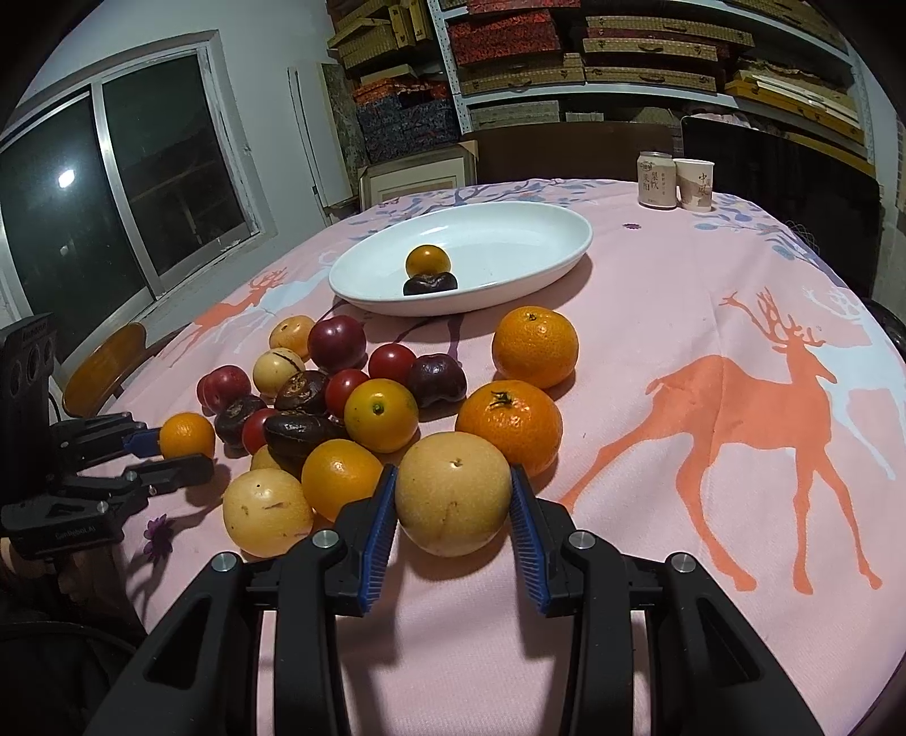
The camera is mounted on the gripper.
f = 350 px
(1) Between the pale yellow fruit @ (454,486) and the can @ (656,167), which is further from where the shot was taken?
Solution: The can.
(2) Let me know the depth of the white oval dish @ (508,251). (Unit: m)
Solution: About 0.337 m.
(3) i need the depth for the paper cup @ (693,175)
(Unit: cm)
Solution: About 36.4 cm.
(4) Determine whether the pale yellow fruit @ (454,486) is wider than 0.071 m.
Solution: No.
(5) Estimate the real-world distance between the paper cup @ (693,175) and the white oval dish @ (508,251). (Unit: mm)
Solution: About 360 mm.
